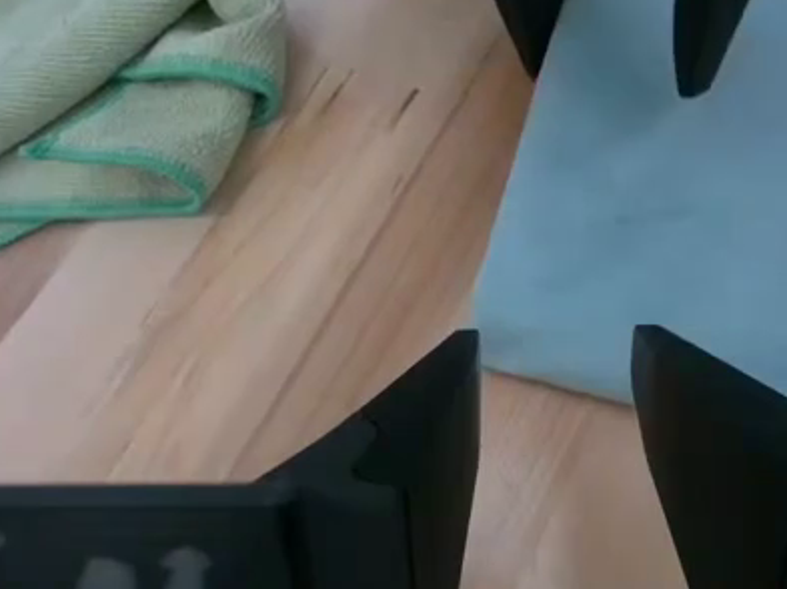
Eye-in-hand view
to get to the pale green cloth at (67, 27), which way does the gripper go and how far on each axis
Answer in inches.
6.0 inches left, 2.0 inches up, 5.1 inches forward.
